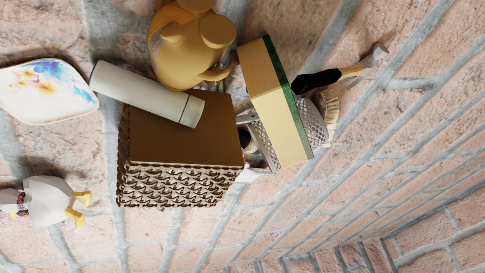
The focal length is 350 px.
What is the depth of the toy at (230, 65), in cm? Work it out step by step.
Edges: (237, 54), (209, 87)
Physical size across the view ≈ 9.7 cm
Size in the image = √((237 - 209)² + (87 - 54)²) = 43 px
Depth = focal length × physical size / size in the image = 350 × 9.7 / 43 = 79.0 cm
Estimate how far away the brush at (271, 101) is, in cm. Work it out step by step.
Edges: (249, 41), (298, 163)
Physical size across the view ≈ 29.0 cm
Size in the image = √((298 - 249)² + (163 - 41)²) = 131 px
Depth = focal length × physical size / size in the image = 350 × 29.0 / 131 = 77.5 cm
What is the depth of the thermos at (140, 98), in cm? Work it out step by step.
Edges: (91, 71), (201, 115)
Physical size across the view ≈ 24.7 cm
Size in the image = √((201 - 91)² + (115 - 71)²) = 118 px
Depth = focal length × physical size / size in the image = 350 × 24.7 / 118 = 73.3 cm
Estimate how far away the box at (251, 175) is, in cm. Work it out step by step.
Edges: (234, 182), (274, 173)
Physical size across the view ≈ 15.5 cm
Size in the image = √((274 - 234)² + (182 - 173)²) = 41 px
Depth = focal length × physical size / size in the image = 350 × 15.5 / 41 = 132.3 cm
